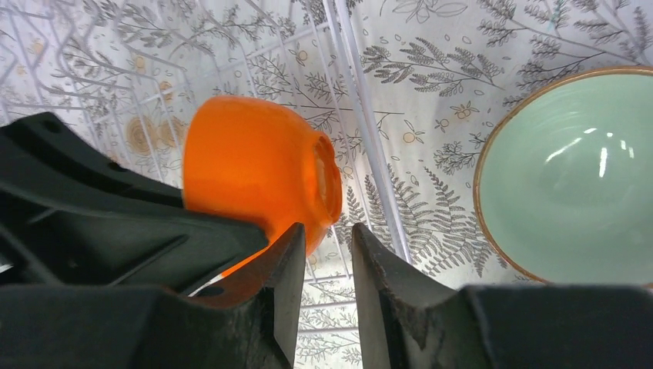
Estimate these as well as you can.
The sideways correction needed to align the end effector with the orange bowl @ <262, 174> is 3.0 cm left.
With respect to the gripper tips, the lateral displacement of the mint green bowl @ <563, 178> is 15.3 cm right.
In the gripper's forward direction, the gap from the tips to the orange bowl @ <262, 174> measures 2.1 cm.
